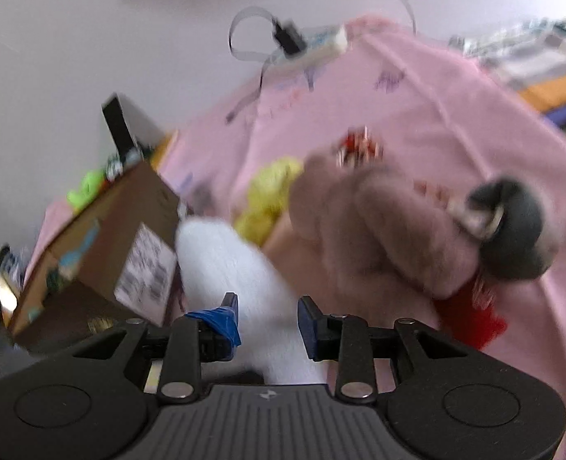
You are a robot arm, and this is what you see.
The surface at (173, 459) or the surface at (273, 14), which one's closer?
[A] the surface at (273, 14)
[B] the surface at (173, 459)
B
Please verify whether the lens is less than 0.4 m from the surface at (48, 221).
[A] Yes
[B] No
B
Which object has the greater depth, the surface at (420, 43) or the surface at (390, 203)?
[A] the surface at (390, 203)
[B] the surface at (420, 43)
B
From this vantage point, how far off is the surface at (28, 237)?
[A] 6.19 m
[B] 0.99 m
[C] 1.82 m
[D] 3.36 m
B
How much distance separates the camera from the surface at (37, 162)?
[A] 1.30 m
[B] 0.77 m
B
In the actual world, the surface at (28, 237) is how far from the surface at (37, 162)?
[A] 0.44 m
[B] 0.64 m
A
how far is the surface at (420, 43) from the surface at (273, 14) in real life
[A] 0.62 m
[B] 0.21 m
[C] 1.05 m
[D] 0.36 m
D
